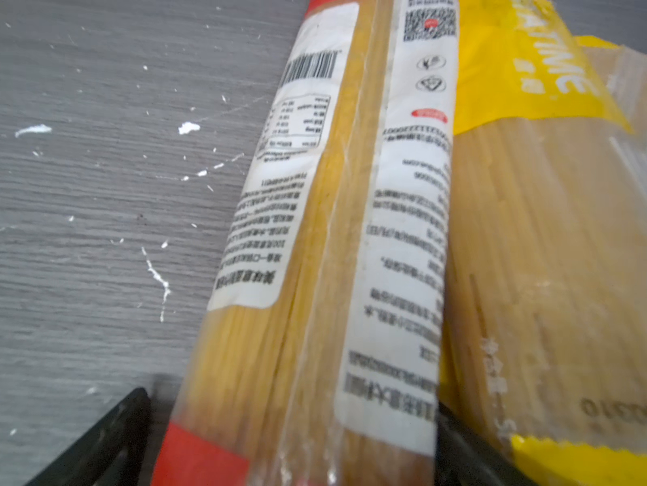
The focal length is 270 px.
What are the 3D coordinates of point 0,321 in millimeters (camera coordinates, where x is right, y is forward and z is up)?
(-124, 86, -28)

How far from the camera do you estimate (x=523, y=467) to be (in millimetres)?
71

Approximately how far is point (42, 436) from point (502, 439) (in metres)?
0.141

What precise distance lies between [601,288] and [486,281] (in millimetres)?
25

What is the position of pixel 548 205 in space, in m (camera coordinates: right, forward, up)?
(0.072, 0.101, 0.011)

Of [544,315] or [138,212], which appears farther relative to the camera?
[138,212]

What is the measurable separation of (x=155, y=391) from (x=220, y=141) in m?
0.111

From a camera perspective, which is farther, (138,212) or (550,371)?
(138,212)

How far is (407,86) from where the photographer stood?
116 mm

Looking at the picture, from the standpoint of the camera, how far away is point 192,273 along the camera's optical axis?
0.360 ft

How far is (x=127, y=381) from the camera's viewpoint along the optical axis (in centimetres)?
9.0

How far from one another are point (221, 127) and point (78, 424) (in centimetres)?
13.5

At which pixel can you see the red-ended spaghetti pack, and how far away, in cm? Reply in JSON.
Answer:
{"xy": [309, 252], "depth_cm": 7.5}

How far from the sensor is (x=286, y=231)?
0.271 ft

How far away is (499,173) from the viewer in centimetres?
11.1

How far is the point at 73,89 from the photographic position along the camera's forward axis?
0.128 m

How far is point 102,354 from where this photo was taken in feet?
0.298

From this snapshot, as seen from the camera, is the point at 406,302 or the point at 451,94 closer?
the point at 406,302
